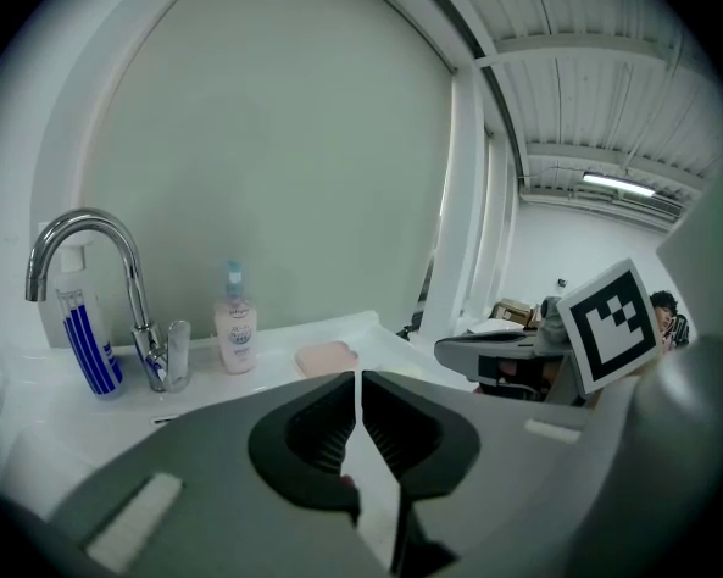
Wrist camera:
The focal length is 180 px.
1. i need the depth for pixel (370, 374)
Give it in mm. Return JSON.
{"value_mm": 98}
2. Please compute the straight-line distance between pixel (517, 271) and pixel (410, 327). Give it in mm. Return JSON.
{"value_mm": 3297}
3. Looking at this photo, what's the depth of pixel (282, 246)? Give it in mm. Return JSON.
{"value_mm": 503}
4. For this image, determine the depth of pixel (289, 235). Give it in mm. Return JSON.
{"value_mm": 509}
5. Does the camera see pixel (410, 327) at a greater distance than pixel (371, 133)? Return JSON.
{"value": true}
